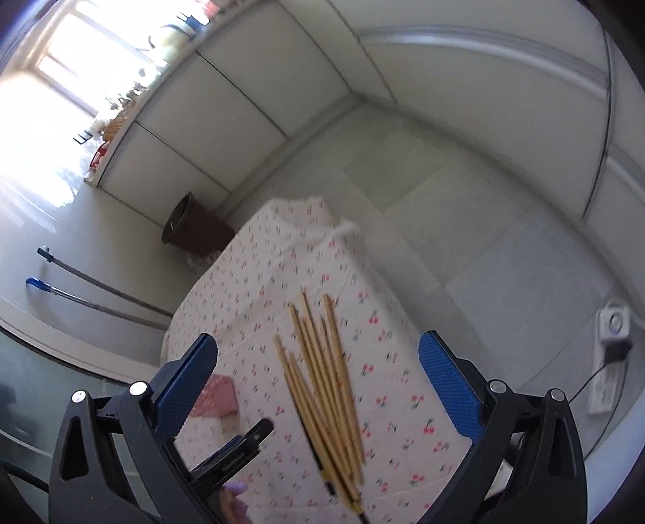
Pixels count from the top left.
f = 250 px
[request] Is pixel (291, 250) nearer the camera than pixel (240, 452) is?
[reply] no
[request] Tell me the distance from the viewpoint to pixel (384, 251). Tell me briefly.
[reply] About 648 mm.
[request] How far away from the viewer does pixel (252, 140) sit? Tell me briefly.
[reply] 1037 mm, roughly.
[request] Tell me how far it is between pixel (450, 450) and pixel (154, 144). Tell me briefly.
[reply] Somewhere around 1337 mm.
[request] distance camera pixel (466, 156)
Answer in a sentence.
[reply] I'd say 599 mm.
